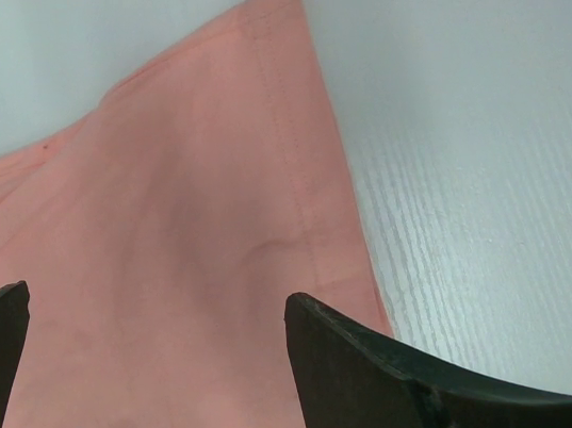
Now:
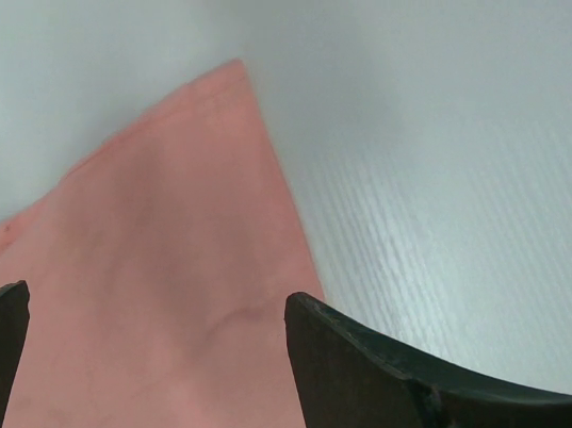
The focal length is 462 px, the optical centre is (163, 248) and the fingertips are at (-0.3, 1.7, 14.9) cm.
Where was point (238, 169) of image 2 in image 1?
[284, 95]
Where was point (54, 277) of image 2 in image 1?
[89, 196]
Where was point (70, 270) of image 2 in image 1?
[105, 191]
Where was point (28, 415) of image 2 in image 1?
[51, 336]
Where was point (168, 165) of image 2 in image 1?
[214, 87]
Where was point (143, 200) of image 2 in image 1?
[185, 122]
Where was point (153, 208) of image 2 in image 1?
[195, 130]
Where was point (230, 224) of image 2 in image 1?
[272, 151]
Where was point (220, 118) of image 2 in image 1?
[271, 40]
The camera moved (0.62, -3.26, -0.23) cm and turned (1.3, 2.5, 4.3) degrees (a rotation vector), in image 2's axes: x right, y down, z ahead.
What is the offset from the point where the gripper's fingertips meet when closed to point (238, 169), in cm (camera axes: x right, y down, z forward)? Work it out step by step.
Same point in image 1: (284, 95)
Lens distortion: small
Corrected for the turn = (284, 95) rotated by (-1.3, -2.5, -4.3) degrees = (251, 100)
Parallax in y = 100 - 169 = -69 px
Pixels from centre = 100 - 248 = -148 px
Depth = (focal length × move down - pixels from centre × move ahead) / parallax = (462 × (-3.26) - (-148) × (-0.23)) / (-69) = (-1506.12 - 34.04) / (-69) = -1540.16 / (-69) = 22.3 cm
Right of the camera = (x - centre x) × depth / focal length = (238 - 163) × 22.3 / 462 = 3.6 cm
Down from the camera = (y - centre y) × depth / focal length = (169 - 248) × 22.3 / 462 = -3.8 cm
From the fingertips = (right, down, depth) - fingertips = (3.6, -3.8, 22.3) - (-0.3, 1.7, 14.9) = (3.9, -5.5, 7.4) cm
Between the fingers? no
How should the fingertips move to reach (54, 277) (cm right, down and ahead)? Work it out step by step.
Same point in image 1: (89, 196)
Lens distortion: small
Corrected for the turn = (89, 196) rotated by (-1.3, -2.5, -4.3) degrees = (65, 213)
Parallax in y = 213 - 277 = -64 px
Pixels from centre = 213 - 248 = -35 px
Depth = (focal length × move down - pixels from centre × move ahead) / parallax = (462 × (-3.26) - (-35) × (-0.23)) / (-64) = (-1506.12 - 8.05) / (-64) = -1514.17 / (-64) = 23.7 cm
Right of the camera = (x - centre x) × depth / focal length = (54 - 163) × 23.7 / 462 = -5.6 cm
Down from the camera = (y - centre y) × depth / focal length = (277 - 248) × 23.7 / 462 = 1.5 cm
From the fingertips = (right, down, depth) - fingertips = (-5.6, 1.5, 23.7) - (-0.3, 1.7, 14.9) = (-5.3, -0.2, 8.8) cm
Between the fingers? no
